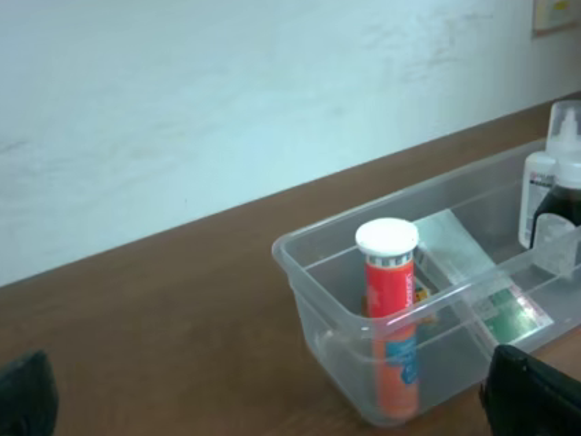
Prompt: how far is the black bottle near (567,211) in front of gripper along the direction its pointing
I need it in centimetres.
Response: 25.3 centimetres

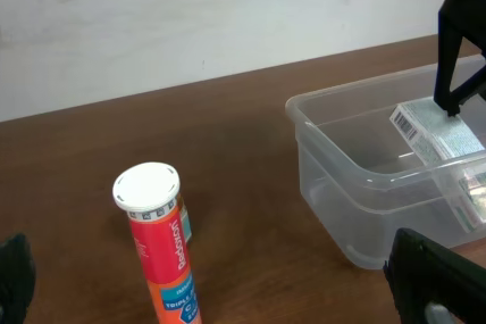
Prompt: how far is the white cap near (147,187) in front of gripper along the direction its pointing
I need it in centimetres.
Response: 7.9 centimetres

